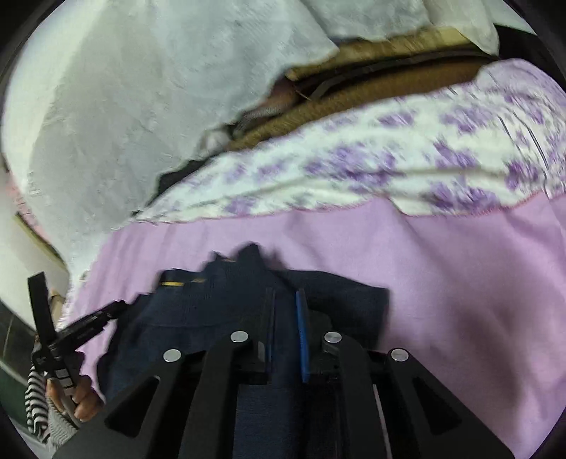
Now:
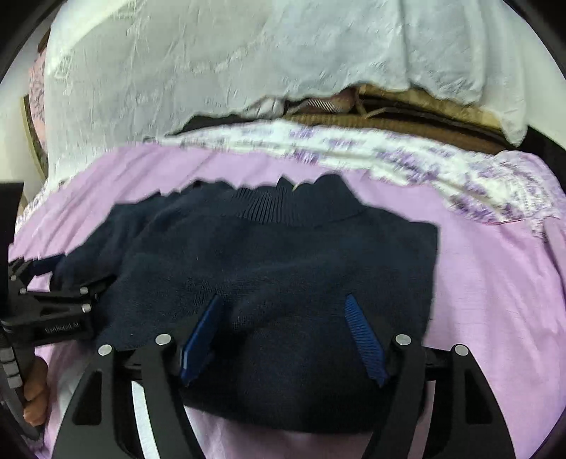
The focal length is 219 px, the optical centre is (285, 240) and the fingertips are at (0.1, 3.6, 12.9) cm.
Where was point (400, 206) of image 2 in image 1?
[340, 248]
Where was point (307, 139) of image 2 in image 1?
[240, 180]
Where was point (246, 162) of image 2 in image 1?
[193, 233]
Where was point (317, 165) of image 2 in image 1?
[249, 216]
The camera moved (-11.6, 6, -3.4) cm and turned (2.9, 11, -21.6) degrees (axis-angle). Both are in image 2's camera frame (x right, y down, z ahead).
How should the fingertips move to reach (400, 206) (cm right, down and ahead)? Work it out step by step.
In image 1: (340, 248)
Lens distortion: too large to triangulate
Estimated depth ≈ 20.2 cm
Right of the camera ≈ 12.0 cm
Down from the camera ≈ -3.5 cm
From the fingertips = (right, down, depth) - fingertips = (12.0, -3.5, 20.2) - (0.1, 3.6, 12.9) = (11.9, -7.1, 7.3) cm
Would closing now pinch that exact spot? no
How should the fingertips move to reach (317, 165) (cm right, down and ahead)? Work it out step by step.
In image 1: (249, 216)
Lens distortion: small
With the camera's turn undone = (249, 216) rotated by (-2.9, -11, 21.6) degrees = (215, 206)
Parallax in x = 215 - 317 = -102 px
Pixels from centre = 215 - 285 = -70 px
Depth = (focal length · move right - pixels from centre · move ahead) / parallax = (219 · (-11.6) - (-70) · (-3.4)) / (-102) = (-2540.4 - 238) / (-102) = -2778.4 / (-102) = 27.2 cm
Right of the camera ≈ 4.3 cm
Down from the camera ≈ -9.9 cm
From the fingertips = (right, down, depth) - fingertips = (4.3, -9.9, 27.2) - (0.1, 3.6, 12.9) = (4.2, -13.5, 14.3) cm
Would closing now pinch that exact spot? no
